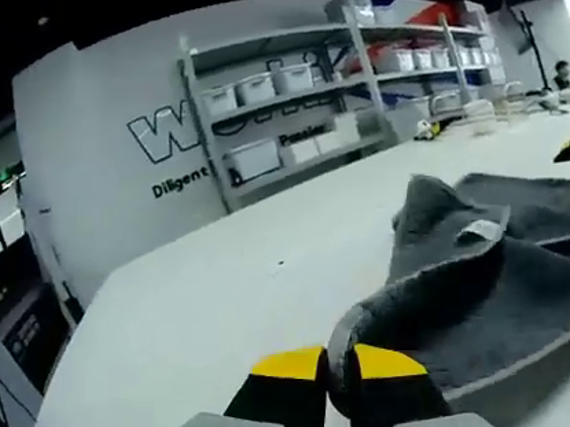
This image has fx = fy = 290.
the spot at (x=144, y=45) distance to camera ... 6.5ft.
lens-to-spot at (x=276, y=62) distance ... 7.3ft.
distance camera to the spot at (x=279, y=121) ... 7.3ft.
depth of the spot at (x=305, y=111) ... 7.4ft.
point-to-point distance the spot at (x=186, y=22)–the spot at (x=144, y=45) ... 1.3ft.
